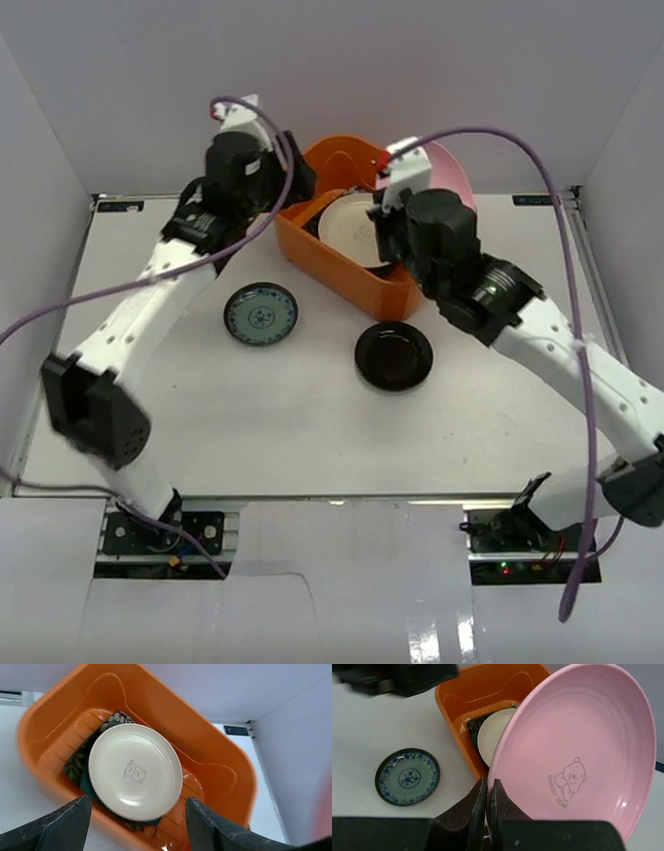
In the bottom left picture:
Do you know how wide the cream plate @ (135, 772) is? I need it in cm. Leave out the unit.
19.3
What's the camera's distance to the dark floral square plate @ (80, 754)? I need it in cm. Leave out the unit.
41.6
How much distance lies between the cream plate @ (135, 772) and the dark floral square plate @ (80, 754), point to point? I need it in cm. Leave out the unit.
11.1
